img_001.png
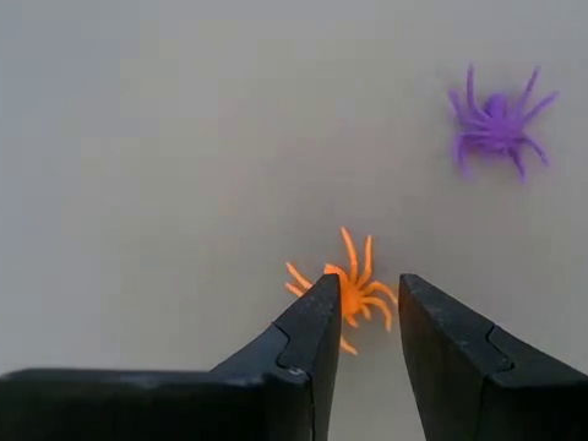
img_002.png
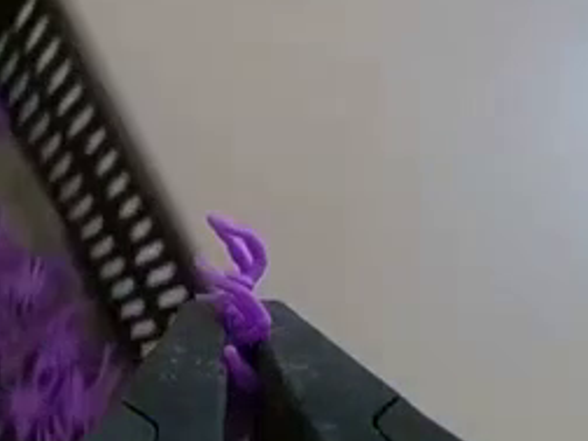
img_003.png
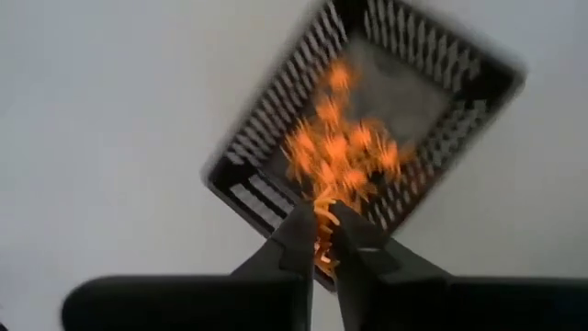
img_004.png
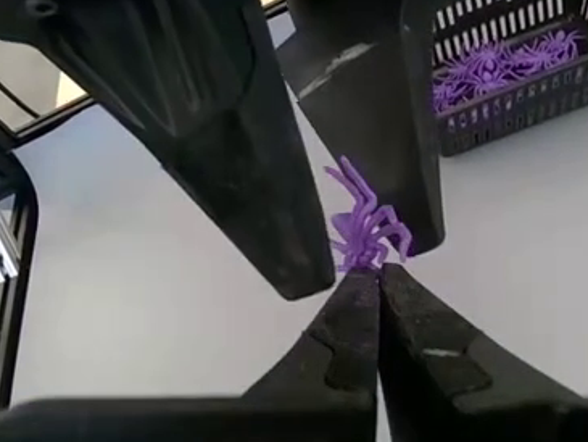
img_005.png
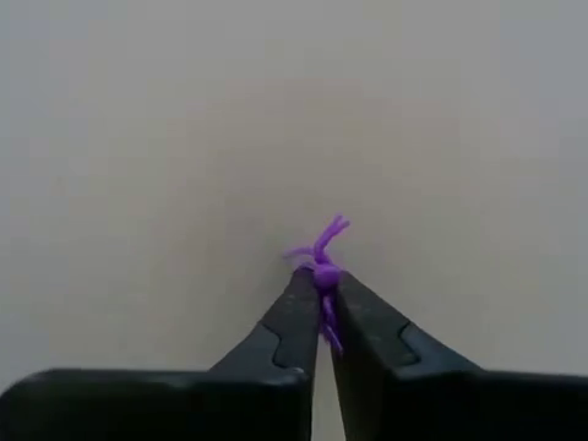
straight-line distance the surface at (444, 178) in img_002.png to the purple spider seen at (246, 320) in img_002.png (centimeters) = 21.9
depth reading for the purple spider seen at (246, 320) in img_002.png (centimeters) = 9.8
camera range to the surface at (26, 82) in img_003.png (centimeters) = 30.6
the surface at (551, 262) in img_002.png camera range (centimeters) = 32.9
